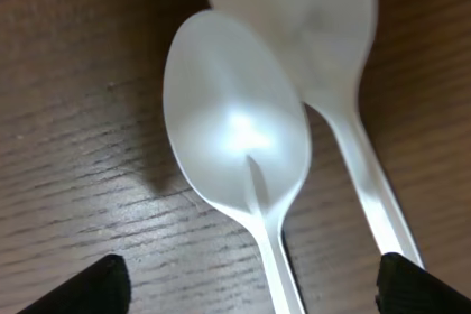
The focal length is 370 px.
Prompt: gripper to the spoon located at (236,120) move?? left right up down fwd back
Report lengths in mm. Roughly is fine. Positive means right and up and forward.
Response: (-3, 38, 21)

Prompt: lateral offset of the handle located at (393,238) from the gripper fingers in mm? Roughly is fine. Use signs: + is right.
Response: 51

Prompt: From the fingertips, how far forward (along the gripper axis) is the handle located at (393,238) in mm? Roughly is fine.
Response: 30

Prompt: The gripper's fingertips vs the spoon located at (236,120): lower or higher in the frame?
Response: lower

